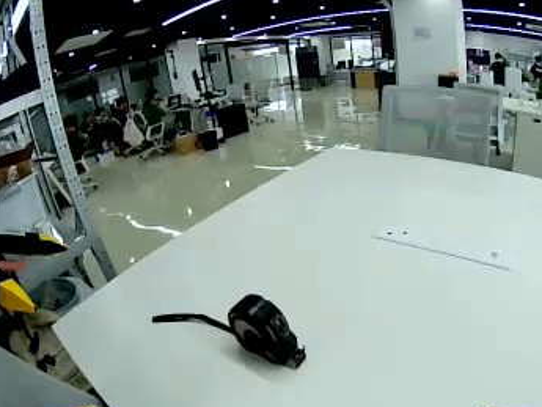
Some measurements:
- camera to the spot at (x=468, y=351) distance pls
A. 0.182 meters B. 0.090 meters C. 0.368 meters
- C. 0.368 meters
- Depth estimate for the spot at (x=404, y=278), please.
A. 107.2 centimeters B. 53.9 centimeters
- B. 53.9 centimeters
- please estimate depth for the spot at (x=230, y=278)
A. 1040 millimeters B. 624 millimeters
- B. 624 millimeters
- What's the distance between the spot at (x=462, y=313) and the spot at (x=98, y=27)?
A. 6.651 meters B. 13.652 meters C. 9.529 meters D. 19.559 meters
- A. 6.651 meters
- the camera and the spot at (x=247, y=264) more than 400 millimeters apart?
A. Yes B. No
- A. Yes
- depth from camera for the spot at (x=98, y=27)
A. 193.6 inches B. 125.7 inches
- A. 193.6 inches
